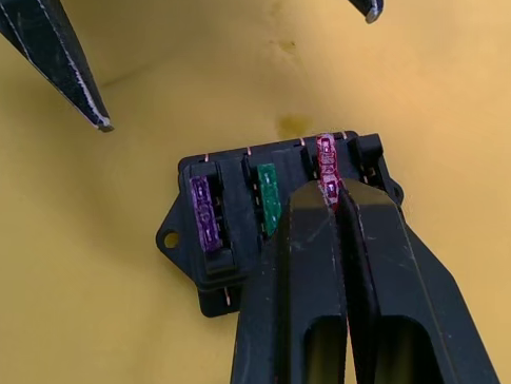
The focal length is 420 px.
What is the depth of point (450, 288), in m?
0.065
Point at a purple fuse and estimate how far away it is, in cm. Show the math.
Position in the image: (209, 234)
Opposite edges: (197, 176), (212, 250)
Size in pixels = √((212 - 197)² + (250 - 176)²) = 76 px
Physical size ≈ 2.4 cm
Depth = focal length × physical size / size in pixels = 420 × 2.4 / 76 = 13.3 cm
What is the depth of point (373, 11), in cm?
11.5
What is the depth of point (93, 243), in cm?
13.2
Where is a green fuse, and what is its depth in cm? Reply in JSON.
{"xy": [266, 171], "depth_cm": 13.4}
